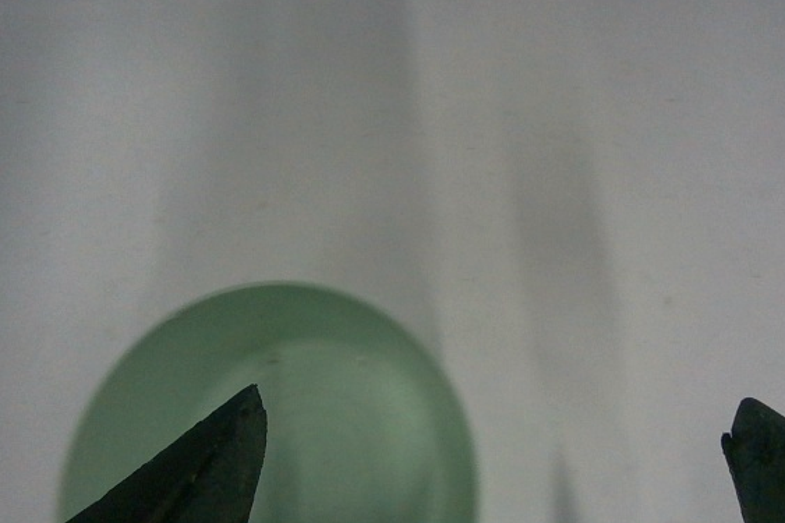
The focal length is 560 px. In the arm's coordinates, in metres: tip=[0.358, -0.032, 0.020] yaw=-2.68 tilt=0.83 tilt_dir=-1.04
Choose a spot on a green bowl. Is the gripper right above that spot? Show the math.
Green bowl: at (361, 518)
Where the gripper would land: (492, 429)
Offset right in the picture ≈ -0.045 m
Offset up in the picture ≈ -0.030 m
Picture right, in the arm's axes = (cos(yaw), sin(yaw)) = (cos(-2.68), sin(-2.68)) = (-0.895, -0.445)
Picture up, in the arm's axes = (-sin(yaw), cos(yaw)) = (0.445, -0.895)
Move = offset right · picture right + offset up · picture up = -0.045 · (-0.895, -0.445) + (-0.030) · (0.445, -0.895) = (0.027, 0.047) m
Goal = tip + move = (0.358, -0.032) + (0.027, 0.047) = (0.385, 0.015) m
Length of the move = √(0.027² + 0.047²) = 0.054 m
Lined up (within 0.02 m)? 0.054 ≥ 0.02, so no
